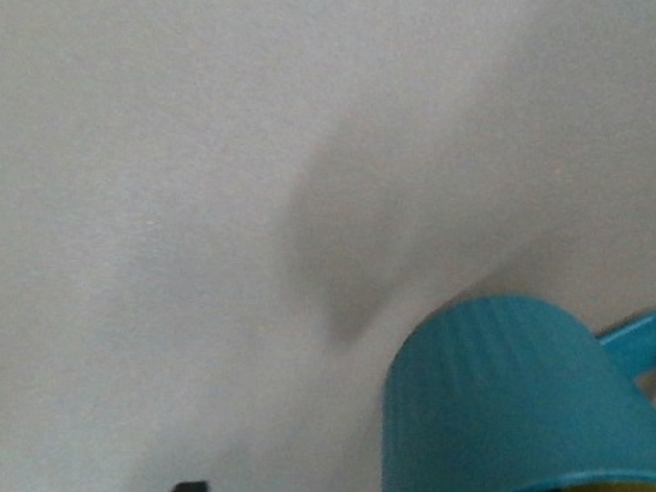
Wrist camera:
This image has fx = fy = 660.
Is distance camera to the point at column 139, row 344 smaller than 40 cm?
yes

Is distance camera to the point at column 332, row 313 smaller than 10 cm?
no

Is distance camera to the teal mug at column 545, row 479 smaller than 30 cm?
yes

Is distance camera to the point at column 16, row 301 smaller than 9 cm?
no

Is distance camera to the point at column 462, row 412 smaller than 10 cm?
no

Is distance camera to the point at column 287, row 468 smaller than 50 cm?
yes

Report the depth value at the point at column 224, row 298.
21.0 cm

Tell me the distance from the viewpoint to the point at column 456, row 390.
15.2 cm

